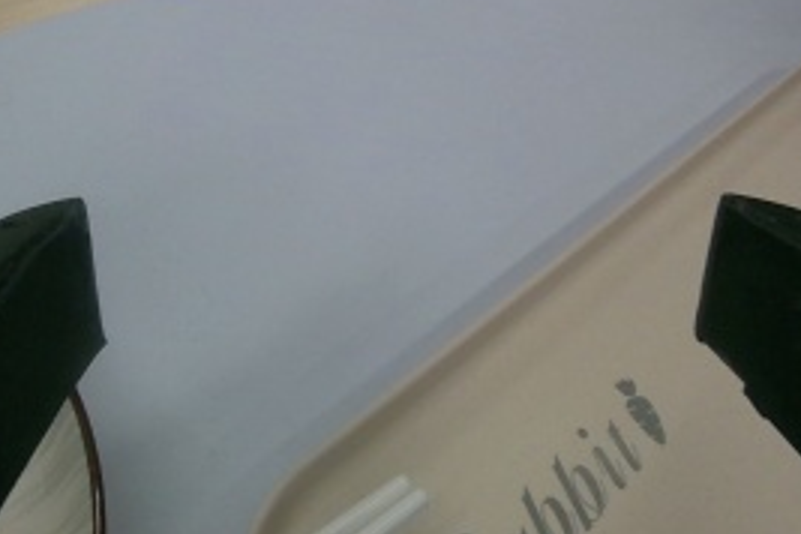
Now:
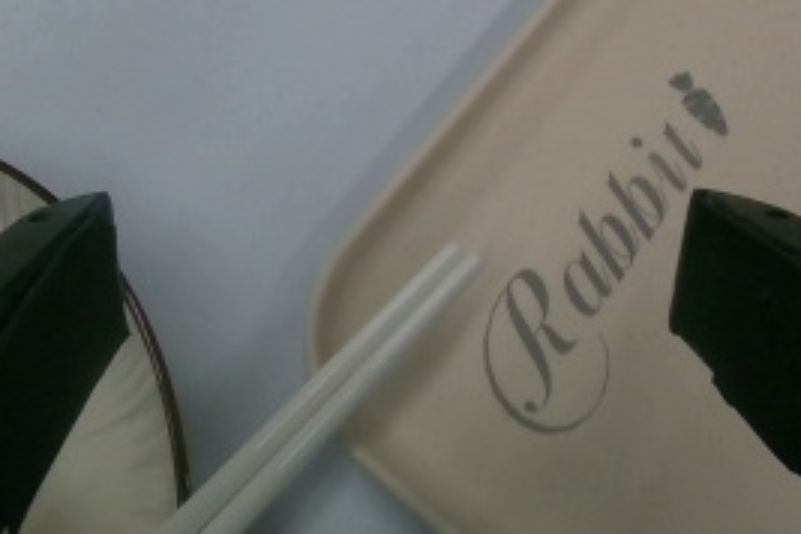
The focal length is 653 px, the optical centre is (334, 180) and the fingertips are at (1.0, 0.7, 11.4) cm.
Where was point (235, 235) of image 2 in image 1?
[199, 437]
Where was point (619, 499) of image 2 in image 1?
out of view
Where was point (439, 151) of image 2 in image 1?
[401, 400]
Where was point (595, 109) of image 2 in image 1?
[547, 395]
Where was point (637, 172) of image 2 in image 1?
[581, 461]
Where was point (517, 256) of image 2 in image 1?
[459, 523]
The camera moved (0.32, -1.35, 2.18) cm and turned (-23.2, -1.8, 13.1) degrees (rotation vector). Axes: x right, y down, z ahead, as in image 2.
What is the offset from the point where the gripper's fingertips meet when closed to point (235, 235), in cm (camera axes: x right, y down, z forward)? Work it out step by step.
Match in image 1: (199, 437)
Lens distortion: small
Corrected for the turn = (199, 437) rotated by (23.2, 1.8, -13.1) degrees = (258, 181)
Disparity in y = 181 − 235 = -54 px
Pixels from centre = 181 − 180 = 1 px
Depth = (focal length × move down − pixels from centre × move ahead) / disparity = (653 × (-1.35) − 1 × 2.18) / (-54) = (-881.55 − 2.18) / (-54) = -883.73 / (-54) = 16.4 cm
Right of the camera = (x − centre x) × depth / focal length = (235 − 334) × 16.4 / 653 = -2.5 cm
Down from the camera = (y − centre y) × depth / focal length = (235 − 180) × 16.4 / 653 = 1.4 cm
From the fingertips = (right, down, depth) − fingertips = (-2.5, 1.4, 16.4) − (1.0, 0.7, 11.4) = (-3.5, 0.7, 5.0) cm
Would closing now pinch that exact spot? no
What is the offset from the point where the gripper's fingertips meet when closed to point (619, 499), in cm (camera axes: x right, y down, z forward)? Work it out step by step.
Match in image 1: out of view, so can't triangulate
Depth ≈ 14.2 cm
Right of the camera = (x − centre x) × depth / focal length = (619 − 334) × 14.2 / 653 = 6.2 cm
Down from the camera = (y − centre y) × depth / focal length = (499 − 180) × 14.2 / 653 = 6.9 cm
From the fingertips = (right, down, depth) − fingertips = (6.2, 6.9, 14.2) − (1.0, 0.7, 11.4) = (5.2, 6.2, 2.8) cm
Would closing now pinch that exact spot? no
